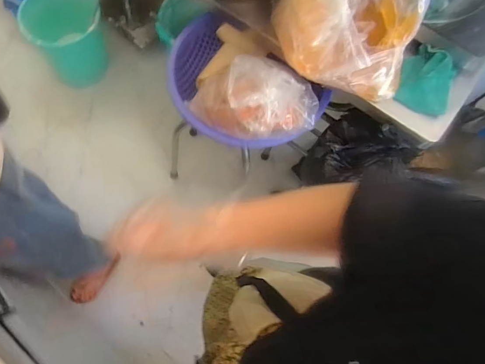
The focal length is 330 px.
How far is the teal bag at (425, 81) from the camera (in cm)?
76.5
